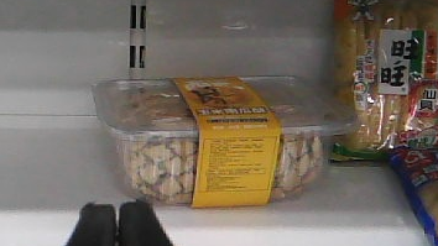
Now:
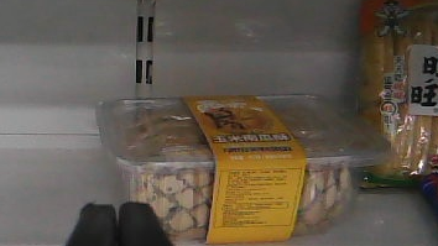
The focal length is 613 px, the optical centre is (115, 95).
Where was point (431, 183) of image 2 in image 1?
[398, 155]
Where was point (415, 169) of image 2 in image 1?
[384, 143]
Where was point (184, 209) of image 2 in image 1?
[172, 176]
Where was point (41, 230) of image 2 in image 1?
[42, 196]
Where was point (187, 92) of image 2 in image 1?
[176, 74]
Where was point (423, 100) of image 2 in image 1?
[392, 80]
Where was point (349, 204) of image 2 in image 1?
[321, 172]
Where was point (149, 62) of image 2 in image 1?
[141, 47]
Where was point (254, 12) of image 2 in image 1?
[238, 1]
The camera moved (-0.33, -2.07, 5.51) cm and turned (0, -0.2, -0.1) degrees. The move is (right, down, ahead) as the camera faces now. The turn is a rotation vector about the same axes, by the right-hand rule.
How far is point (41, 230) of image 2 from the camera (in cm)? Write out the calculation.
Match in image 1: (42, 196)
Lens distortion: small
Corrected for the turn = (42, 196) rotated by (0, 0.2, 0.1) degrees = (44, 196)
Disparity in y = 196 - 230 = -34 px
Pixels from centre = 196 - 95 = 101 px
Depth = (focal length × move down - pixels from centre × move ahead) / disparity = (613 × (-2.07) - 101 × 5.51) / (-34) = (-1268.91 - 556.51) / (-34) = -1825.42 / (-34) = 53.7 cm
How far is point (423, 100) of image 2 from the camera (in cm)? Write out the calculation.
Match in image 1: (392, 80)
Lens distortion: small
Corrected for the turn = (392, 80) rotated by (0, 0.2, 0.1) degrees = (395, 80)
Disparity in x = 395 - 423 = -28 px
Pixels from centre = 395 - 115 = 280 px
Depth = (focal length × move right - pixels from centre × move ahead) / disparity = (613 × (-0.33) - 280 × 5.51) / (-28) = (-202.29 - 1542.8) / (-28) = -1745.09 / (-28) = 62.3 cm
